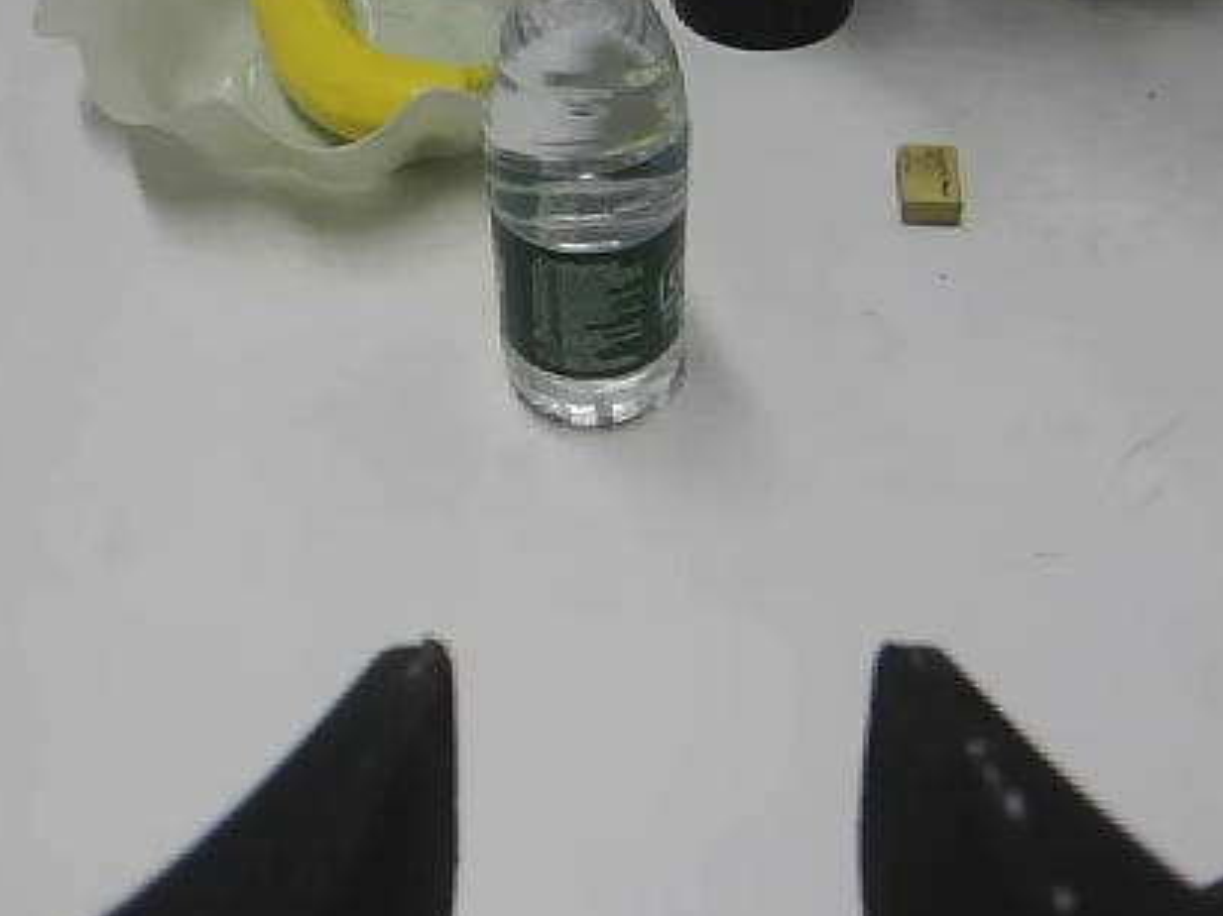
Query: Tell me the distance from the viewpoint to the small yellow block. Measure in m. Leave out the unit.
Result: 0.522
